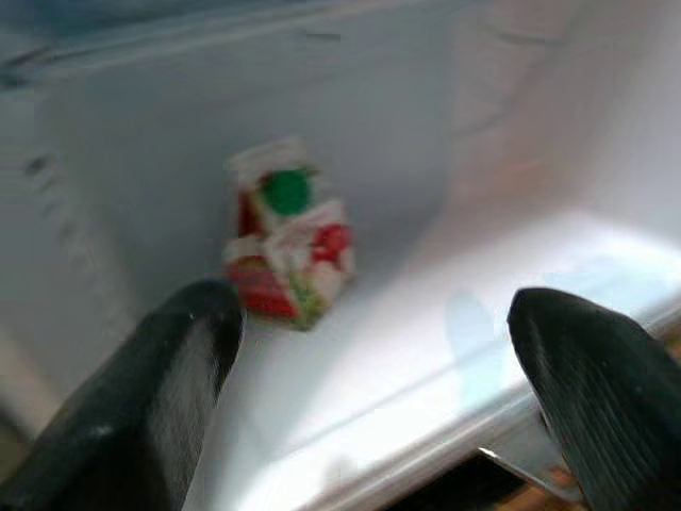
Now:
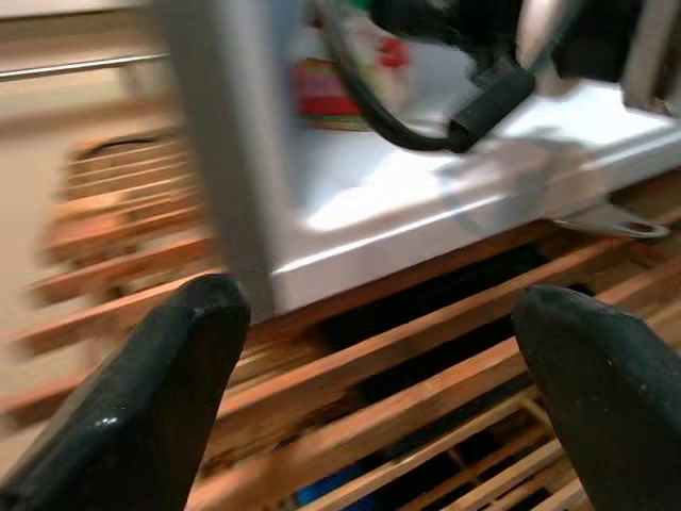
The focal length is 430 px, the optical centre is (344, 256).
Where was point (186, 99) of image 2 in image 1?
out of view
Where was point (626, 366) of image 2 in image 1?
on the gripper
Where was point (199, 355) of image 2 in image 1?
on the gripper
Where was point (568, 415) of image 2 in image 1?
on the gripper
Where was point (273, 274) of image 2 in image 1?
out of view
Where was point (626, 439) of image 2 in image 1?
on the gripper
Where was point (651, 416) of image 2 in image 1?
on the gripper
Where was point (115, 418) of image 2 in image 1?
on the gripper
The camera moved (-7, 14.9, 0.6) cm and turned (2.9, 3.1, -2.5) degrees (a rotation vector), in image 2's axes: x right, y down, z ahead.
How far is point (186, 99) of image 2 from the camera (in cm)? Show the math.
Same point in image 1: out of view, so can't triangulate
Estimated depth ≈ 13.6 cm
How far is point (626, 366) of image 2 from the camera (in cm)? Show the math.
Same point in image 1: it moves with the camera, so can't triangulate
Estimated depth ≈ 6.5 cm
